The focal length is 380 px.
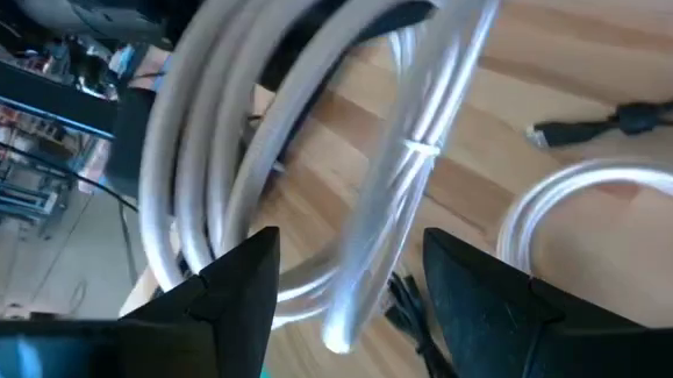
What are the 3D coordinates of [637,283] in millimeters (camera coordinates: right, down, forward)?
(184, 58, 234)

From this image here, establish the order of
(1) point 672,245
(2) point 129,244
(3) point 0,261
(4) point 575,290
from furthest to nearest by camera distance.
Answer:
1. (3) point 0,261
2. (2) point 129,244
3. (4) point 575,290
4. (1) point 672,245

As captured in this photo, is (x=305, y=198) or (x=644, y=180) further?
(x=305, y=198)

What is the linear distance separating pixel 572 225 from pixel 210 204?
256 millimetres

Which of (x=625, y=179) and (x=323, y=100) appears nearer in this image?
(x=625, y=179)

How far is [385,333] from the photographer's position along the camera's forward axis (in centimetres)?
33.6

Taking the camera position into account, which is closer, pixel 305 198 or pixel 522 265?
pixel 522 265

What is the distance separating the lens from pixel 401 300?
31.3 centimetres

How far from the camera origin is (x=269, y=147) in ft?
0.33

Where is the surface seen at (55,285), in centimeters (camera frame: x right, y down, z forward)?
(-299.6, 102.7, 387.7)

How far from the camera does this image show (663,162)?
0.24 metres

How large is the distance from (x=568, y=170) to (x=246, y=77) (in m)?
0.23

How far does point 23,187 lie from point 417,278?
5.40 metres

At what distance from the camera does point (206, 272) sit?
0.07 metres

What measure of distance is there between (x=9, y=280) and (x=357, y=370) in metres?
5.32

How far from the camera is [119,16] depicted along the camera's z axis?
154 mm

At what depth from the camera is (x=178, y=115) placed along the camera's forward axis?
11.2cm

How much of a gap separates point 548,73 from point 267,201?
1.182ft

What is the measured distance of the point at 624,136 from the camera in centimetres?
26.4

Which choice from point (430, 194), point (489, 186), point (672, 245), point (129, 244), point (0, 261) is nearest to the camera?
point (672, 245)

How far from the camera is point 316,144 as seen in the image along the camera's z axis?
49.1 cm

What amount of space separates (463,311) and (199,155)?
0.276ft

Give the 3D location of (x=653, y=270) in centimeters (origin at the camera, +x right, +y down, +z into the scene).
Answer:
(19.1, 4.9, 23.1)
